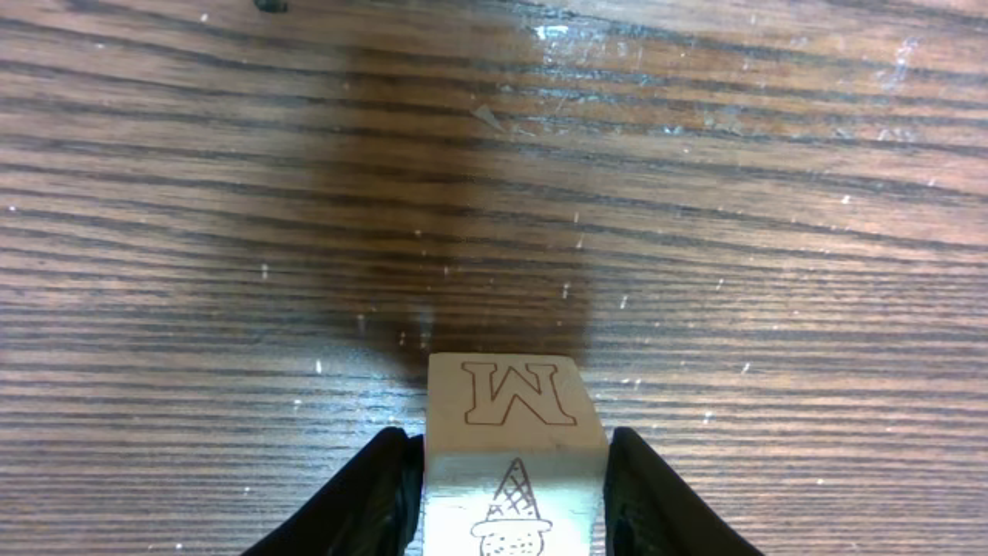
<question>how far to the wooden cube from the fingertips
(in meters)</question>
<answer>0.016 meters.</answer>
